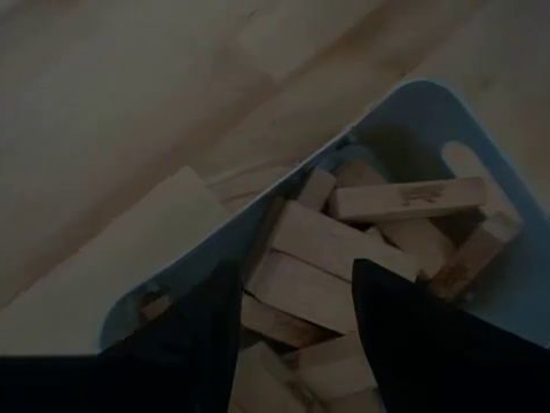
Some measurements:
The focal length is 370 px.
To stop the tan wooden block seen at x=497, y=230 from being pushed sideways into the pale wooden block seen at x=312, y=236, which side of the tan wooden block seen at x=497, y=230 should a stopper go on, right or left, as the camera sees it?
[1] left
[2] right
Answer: 1
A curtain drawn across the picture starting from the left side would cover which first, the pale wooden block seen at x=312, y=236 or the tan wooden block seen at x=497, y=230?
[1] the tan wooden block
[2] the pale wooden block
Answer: 2
